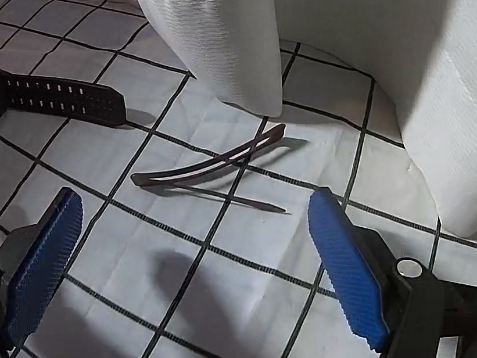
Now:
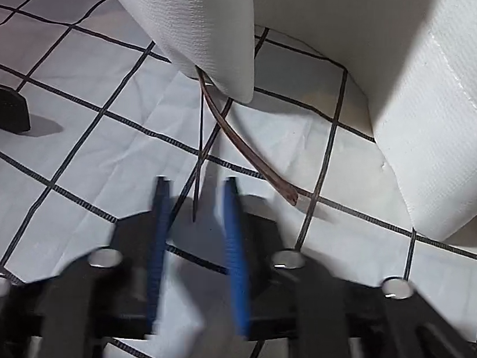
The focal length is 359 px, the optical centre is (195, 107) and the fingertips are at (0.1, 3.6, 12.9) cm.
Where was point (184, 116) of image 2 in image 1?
[225, 131]
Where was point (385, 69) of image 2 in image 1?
[408, 79]
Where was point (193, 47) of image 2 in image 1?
[225, 73]
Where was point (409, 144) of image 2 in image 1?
[432, 149]
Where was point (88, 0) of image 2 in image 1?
[130, 26]
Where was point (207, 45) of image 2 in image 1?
[237, 71]
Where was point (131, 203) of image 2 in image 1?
[182, 213]
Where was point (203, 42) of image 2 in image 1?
[234, 68]
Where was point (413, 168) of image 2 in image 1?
[437, 170]
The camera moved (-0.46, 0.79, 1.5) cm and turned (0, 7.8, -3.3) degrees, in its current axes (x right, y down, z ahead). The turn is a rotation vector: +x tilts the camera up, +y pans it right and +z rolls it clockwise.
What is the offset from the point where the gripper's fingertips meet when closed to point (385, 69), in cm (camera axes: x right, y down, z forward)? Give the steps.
Match in image 1: (408, 79)
Lens distortion: too large to triangulate
Estimated depth ≈ 13.5 cm
Right of the camera ≈ 8.0 cm
Down from the camera ≈ -1.6 cm
Offset = (right, down, depth) - fingertips = (8.0, -1.6, 13.5) - (0.1, 3.6, 12.9) = (7.9, -5.2, 0.6) cm
Is that point where the fingertips would close? no
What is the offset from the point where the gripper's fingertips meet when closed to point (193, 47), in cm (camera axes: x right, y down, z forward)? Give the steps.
Match in image 1: (225, 73)
Lens distortion: small
Without the rotation = (225, 73) rotated by (0, -7.8, 3.3) degrees = (178, 73)
Shift in y = 73 - 47 = 26 px
Pixels from centre = 73 - 107 = -34 px
Depth = (focal length · move down - pixels from centre · move ahead) / shift = (359 · 0.79 - (-34) · 1.5) / 26 = (283.61 - (-51)) / 26 = 334.61 / 26 = 12.9 cm
Right of the camera = (x - centre x) · depth / focal length = (193 - 195) · 12.9 / 359 = -0.1 cm
Down from the camera = (y - centre y) · depth / focal length = (47 - 107) · 12.9 / 359 = -2.2 cm
Offset = (right, down, depth) - fingertips = (-0.1, -2.2, 12.9) - (0.1, 3.6, 12.9) = (-0.2, -5.8, 0.0) cm
Is that point where the fingertips would close? no
